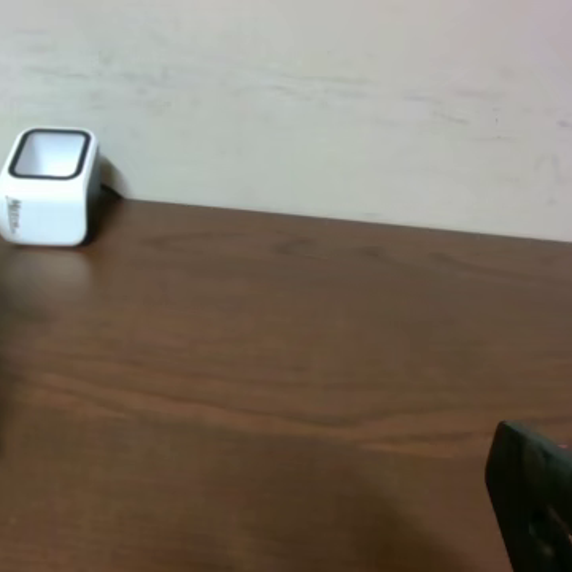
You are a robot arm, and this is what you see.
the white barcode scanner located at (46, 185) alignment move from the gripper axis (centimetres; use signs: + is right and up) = (-16.6, -4.5)
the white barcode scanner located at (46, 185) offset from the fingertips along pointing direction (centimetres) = 40.5
